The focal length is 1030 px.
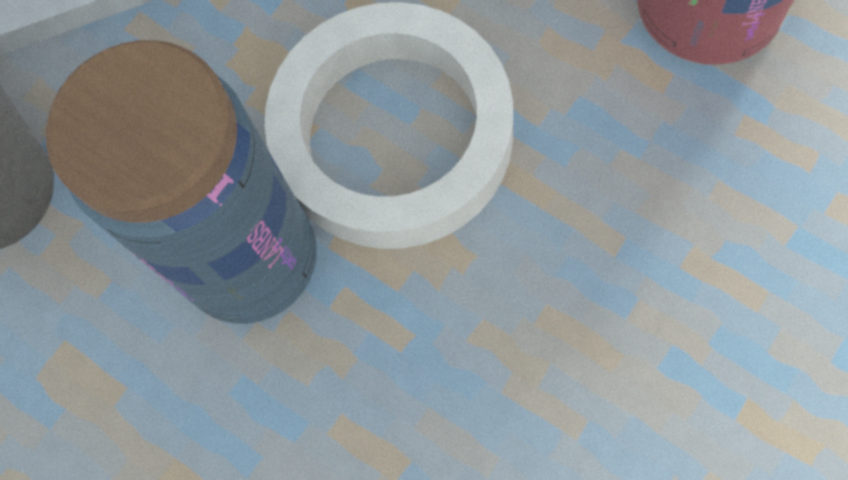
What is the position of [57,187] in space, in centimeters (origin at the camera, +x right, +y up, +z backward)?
(-16.6, 2.4, -46.6)

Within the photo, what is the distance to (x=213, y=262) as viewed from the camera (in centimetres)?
35.3

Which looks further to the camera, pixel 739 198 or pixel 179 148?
pixel 739 198

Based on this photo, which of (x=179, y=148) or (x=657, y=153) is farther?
(x=657, y=153)

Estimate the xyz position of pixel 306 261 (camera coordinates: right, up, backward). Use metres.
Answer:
(-0.048, -0.009, -0.423)

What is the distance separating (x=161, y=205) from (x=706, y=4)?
0.767ft

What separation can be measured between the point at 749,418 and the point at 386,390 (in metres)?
0.147

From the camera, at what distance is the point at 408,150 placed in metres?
0.458

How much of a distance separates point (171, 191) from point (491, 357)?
0.570 feet

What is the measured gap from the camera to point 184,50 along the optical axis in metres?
0.316

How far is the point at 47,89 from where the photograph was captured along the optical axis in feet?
1.580

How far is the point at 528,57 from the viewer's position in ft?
1.534

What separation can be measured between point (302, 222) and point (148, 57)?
0.372 feet

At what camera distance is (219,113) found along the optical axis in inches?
12.11

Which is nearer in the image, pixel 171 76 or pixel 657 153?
pixel 171 76

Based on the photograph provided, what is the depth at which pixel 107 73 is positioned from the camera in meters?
0.315

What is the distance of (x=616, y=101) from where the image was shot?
45.8 centimetres
